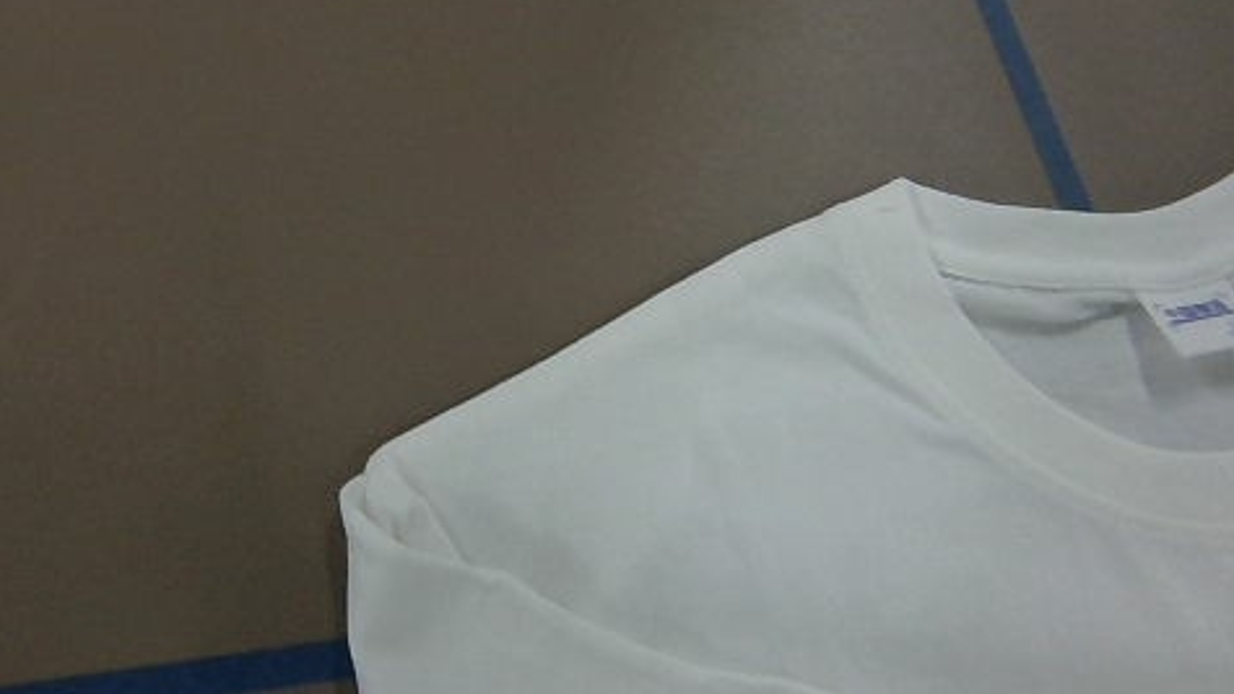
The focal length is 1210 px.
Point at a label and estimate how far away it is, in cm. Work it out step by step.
Location: (1209, 318)
Endpoints: (1204, 286), (1213, 353)
Apparent size = √((1213 - 1204)² + (353 - 286)²) = 68 px
Physical size ≈ 2.1 cm
Depth = focal length × physical size / apparent size = 1210 × 2.1 / 68 = 37.4 cm
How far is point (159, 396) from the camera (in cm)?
34.7
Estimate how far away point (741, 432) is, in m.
0.342
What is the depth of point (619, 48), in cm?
39.8
